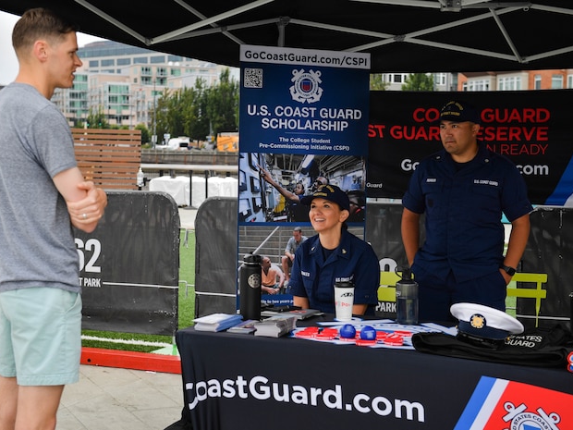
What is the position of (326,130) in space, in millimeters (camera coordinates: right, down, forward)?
(290, -606, 5329)

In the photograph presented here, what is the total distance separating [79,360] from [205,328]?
78 cm

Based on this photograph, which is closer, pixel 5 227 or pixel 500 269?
pixel 5 227

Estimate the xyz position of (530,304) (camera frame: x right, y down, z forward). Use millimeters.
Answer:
(2078, 765, 6292)

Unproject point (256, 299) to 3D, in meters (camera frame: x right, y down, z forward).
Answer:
(-0.14, 0.38, 3.35)

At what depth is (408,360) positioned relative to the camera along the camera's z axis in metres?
2.79

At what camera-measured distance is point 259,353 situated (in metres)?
3.04

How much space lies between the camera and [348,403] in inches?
115

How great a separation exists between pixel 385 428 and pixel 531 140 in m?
4.05

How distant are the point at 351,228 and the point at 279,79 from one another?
120 cm

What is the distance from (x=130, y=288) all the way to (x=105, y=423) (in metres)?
2.20

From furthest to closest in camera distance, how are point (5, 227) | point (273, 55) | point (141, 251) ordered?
1. point (141, 251)
2. point (273, 55)
3. point (5, 227)

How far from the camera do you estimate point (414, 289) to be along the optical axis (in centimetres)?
332

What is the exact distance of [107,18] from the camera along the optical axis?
4.91m

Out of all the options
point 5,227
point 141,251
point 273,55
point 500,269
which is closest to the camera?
point 5,227

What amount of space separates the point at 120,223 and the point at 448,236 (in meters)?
3.43

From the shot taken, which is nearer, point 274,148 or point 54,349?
point 54,349

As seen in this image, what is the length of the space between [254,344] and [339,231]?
1.13 metres

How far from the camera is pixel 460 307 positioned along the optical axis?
111 inches

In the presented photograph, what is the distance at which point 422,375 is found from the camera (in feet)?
9.10

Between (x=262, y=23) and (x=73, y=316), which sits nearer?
(x=73, y=316)

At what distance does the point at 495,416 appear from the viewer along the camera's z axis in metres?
2.66

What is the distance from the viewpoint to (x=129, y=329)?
266 inches
